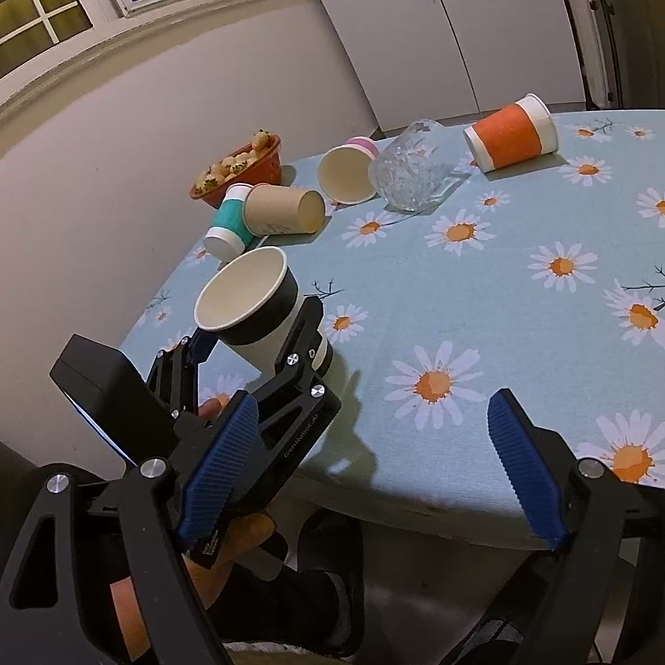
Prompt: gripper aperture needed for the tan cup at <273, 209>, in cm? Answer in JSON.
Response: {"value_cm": 5.7}

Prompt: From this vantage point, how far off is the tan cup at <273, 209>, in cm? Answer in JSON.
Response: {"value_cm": 40.6}

